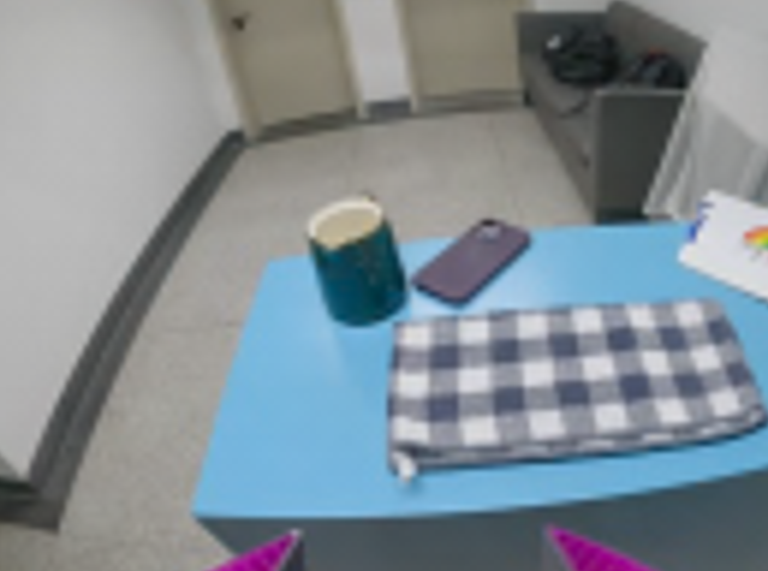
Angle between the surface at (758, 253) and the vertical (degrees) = 86
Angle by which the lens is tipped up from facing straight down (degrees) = 51
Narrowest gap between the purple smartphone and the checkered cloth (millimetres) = 45
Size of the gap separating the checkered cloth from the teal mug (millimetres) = 37
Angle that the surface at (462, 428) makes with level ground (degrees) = 3
